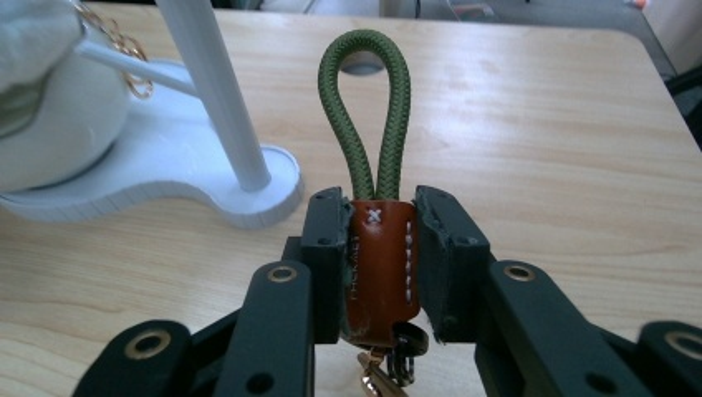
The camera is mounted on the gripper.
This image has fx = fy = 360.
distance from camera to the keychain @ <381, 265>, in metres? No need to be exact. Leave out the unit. 0.09
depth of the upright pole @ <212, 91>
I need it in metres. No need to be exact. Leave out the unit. 0.17
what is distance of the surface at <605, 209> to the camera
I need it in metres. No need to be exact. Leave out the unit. 0.22
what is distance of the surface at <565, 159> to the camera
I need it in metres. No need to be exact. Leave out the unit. 0.25
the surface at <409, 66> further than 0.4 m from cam nope
